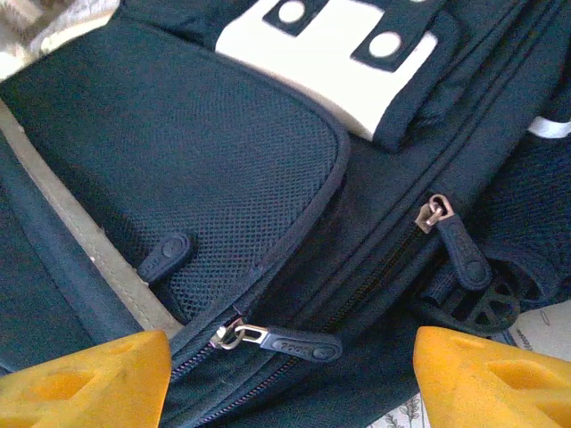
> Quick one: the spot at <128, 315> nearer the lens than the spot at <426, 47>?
yes
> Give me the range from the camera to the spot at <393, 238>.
135 mm
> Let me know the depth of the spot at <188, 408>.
120 mm
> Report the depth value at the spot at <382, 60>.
156 mm
